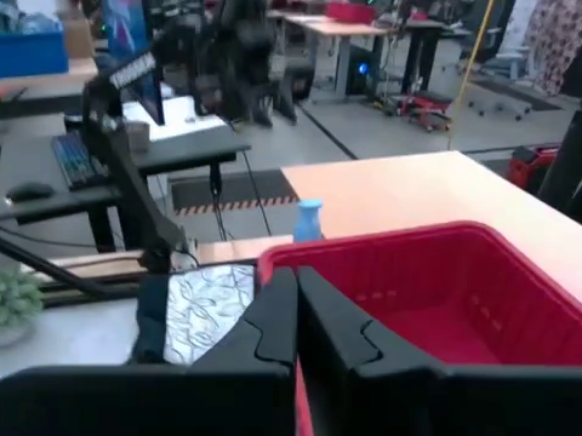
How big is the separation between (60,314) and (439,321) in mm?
794

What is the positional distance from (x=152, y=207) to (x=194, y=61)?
0.33 m

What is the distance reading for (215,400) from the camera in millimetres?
34

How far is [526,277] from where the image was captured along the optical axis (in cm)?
68.4

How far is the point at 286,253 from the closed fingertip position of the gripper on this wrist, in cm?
57.1

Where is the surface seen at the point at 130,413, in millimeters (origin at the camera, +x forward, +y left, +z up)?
(34, 14, -18)

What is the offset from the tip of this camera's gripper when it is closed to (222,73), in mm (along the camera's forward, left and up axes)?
(416, 95, 216)

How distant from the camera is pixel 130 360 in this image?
0.71 meters

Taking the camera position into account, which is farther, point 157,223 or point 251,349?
point 157,223

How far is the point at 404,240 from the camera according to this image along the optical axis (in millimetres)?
730

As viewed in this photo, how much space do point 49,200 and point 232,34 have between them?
83.8cm

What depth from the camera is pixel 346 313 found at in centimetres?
7.7

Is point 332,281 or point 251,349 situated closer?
point 251,349

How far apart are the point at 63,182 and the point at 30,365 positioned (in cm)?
65.8

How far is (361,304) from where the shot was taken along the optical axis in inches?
30.90

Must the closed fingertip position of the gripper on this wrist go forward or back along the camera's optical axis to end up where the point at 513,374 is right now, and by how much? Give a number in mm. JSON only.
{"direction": "back", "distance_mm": 74}

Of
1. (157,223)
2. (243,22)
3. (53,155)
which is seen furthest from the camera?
(53,155)

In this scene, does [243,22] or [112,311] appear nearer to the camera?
[243,22]

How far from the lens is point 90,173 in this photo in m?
1.21

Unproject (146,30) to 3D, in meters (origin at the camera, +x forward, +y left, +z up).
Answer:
(0.901, 0.345, 0.445)

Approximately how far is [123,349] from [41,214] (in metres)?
0.55

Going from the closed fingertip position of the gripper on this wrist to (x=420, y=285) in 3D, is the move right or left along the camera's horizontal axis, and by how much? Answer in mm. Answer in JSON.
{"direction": "right", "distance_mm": 252}

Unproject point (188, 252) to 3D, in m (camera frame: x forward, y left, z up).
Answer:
(0.941, 0.252, -0.085)

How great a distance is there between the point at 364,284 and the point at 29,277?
650 millimetres

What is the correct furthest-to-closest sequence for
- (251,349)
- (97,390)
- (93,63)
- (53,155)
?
(93,63) > (53,155) > (251,349) > (97,390)

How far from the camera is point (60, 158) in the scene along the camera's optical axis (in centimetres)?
126.8

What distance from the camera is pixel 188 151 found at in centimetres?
110.8
